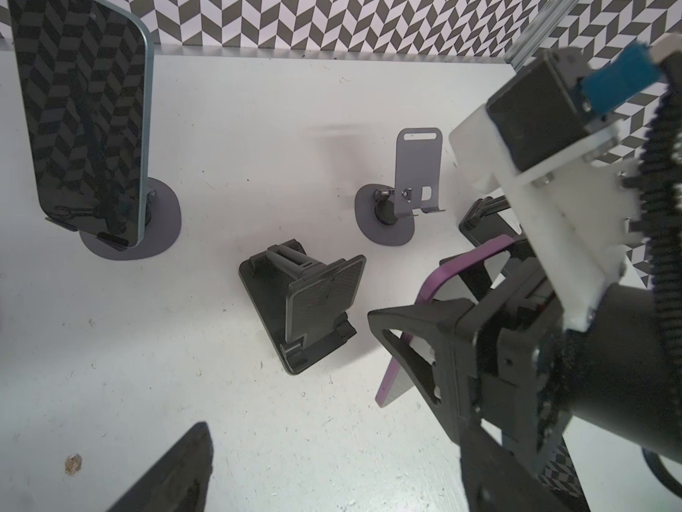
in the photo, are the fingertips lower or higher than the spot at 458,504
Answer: Higher
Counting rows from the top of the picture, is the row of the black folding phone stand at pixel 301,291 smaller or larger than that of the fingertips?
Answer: Smaller
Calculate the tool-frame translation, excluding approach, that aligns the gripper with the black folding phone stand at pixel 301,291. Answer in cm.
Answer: Left by 1.8 cm / down by 2.8 cm
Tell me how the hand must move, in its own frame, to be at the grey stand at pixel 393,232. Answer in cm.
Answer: Right by 8.4 cm / down by 5.8 cm / forward by 30.4 cm
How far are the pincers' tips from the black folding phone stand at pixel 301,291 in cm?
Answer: Roughly 12.8 cm
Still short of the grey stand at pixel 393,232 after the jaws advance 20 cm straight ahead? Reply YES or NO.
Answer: YES
